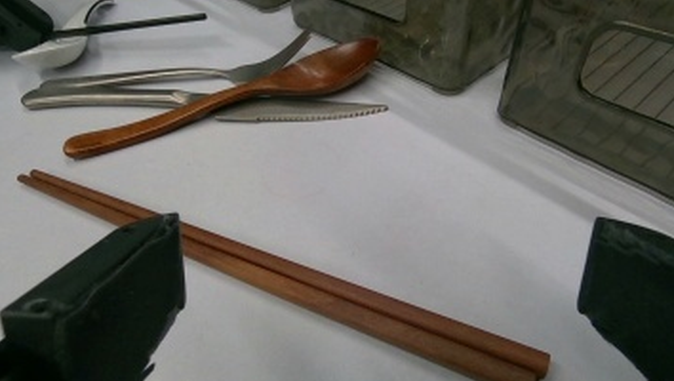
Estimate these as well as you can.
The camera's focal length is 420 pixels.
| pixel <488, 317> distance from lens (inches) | 5.6 |
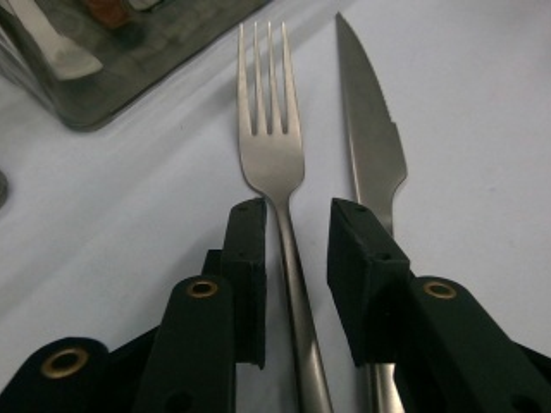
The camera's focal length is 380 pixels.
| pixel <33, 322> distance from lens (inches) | 4.3 |
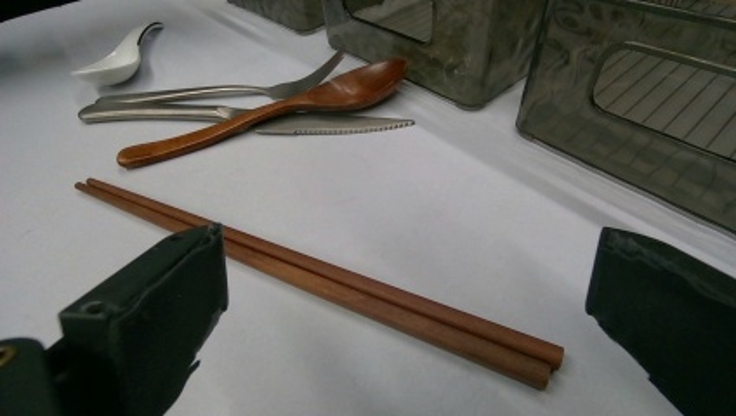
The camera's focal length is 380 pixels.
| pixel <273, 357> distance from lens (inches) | 5.4 |
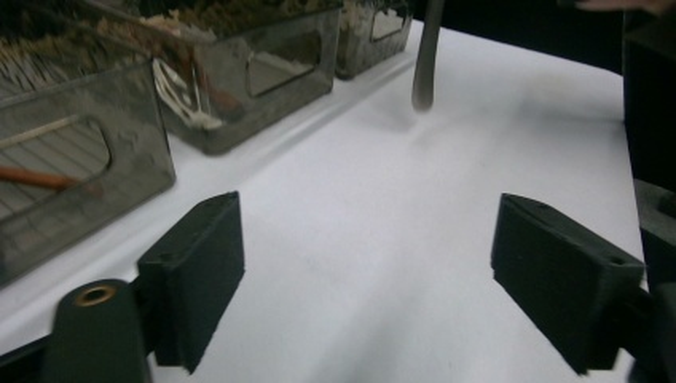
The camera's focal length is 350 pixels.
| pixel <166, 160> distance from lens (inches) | 7.8 |
